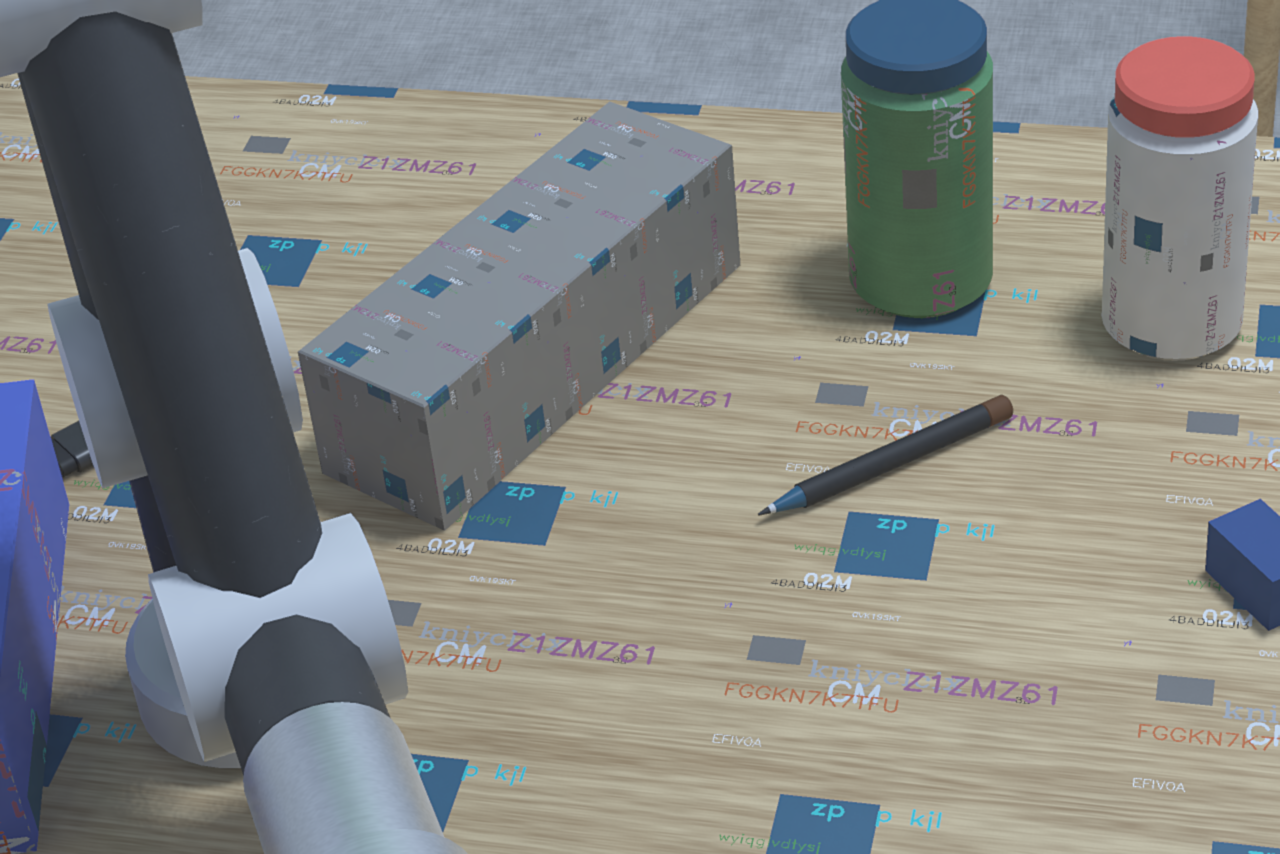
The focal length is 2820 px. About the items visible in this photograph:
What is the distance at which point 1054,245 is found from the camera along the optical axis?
1289 millimetres

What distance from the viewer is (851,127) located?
120.5cm

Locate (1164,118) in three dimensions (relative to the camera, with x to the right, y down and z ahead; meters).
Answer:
(0.211, -0.124, 1.137)

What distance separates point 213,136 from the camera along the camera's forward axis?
1413mm

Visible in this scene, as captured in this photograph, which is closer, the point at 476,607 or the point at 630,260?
the point at 476,607

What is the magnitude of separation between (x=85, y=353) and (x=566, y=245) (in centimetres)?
28.9

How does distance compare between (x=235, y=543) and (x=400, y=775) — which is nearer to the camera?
(x=400, y=775)

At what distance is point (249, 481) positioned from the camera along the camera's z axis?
94.9 centimetres

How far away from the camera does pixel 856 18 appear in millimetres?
1199

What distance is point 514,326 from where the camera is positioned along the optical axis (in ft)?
3.816

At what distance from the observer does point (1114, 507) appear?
45.31 inches

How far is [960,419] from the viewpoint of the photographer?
1184mm

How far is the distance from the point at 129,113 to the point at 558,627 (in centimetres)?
30.3

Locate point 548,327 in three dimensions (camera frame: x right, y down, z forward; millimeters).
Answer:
(-38, -42, 1182)

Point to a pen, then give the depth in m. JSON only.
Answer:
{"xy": [893, 455], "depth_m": 1.172}

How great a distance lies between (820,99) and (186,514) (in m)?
1.700

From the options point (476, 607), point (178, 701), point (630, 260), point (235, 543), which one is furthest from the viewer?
point (630, 260)

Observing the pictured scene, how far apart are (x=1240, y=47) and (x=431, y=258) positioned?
156.0cm

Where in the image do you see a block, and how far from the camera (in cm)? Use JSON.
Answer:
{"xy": [1248, 559], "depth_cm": 108.4}
